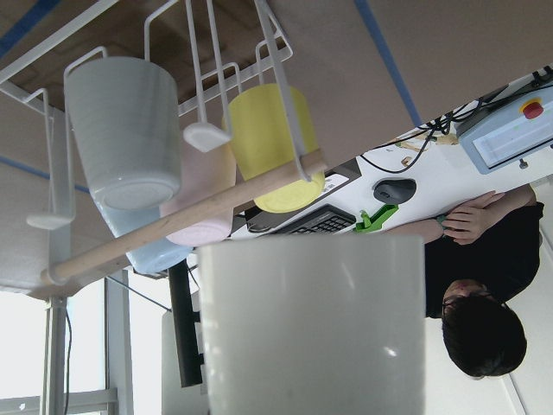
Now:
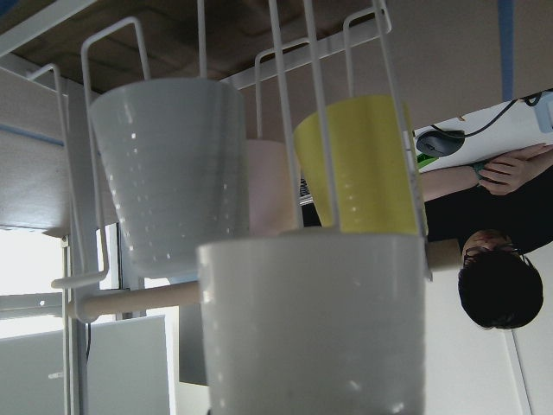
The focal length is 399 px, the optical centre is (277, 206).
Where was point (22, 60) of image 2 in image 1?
[20, 90]
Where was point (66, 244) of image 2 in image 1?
[49, 305]
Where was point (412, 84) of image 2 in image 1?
[332, 110]
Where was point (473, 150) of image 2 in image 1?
[430, 201]
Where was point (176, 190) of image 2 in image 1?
[120, 127]
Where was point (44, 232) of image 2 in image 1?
[29, 293]
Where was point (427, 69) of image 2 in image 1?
[339, 95]
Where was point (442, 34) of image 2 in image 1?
[339, 61]
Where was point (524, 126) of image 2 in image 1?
[468, 173]
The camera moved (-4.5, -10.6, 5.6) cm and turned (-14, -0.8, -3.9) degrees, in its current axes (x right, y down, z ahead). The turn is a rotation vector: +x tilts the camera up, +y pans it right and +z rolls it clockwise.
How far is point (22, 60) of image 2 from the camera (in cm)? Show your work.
Match in image 1: (20, 90)
Lens distortion: small
Corrected for the turn = (20, 90) rotated by (14, 0.8, 3.9) degrees = (11, -44)
Disparity in y = -44 - 60 = -104 px
Pixels from centre = -44 - 206 = -250 px
Depth = (focal length * move down - pixels from centre * move ahead) / disparity = (399 * (-10.6) - (-250) * 5.6) / (-104) = (-4229.4 - (-1400)) / (-104) = -2829.4 / (-104) = 27.2 cm
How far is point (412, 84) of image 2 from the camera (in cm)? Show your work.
Match in image 1: (332, 110)
Lens distortion: small
Corrected for the turn = (332, 110) rotated by (14, 0.8, 3.9) degrees = (354, 3)
Disparity in y = 3 - 84 = -81 px
Pixels from centre = 3 - 206 = -203 px
Depth = (focal length * move down - pixels from centre * move ahead) / disparity = (399 * (-10.6) - (-203) * 5.6) / (-81) = (-4229.4 - (-1136.8)) / (-81) = -3092.6 / (-81) = 38.2 cm
